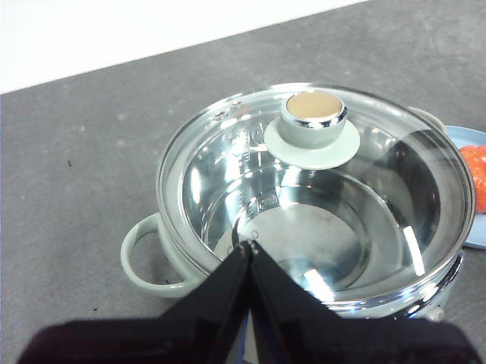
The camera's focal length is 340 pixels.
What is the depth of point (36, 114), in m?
0.615
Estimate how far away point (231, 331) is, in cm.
9.1
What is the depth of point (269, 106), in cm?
35.7
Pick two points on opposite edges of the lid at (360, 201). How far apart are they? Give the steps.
Actual span ≈ 23.8 cm
Edge pixels: (164, 153), (469, 228)
Span in pixels = √((469 - 164)² + (228 - 153)²) = 314 px
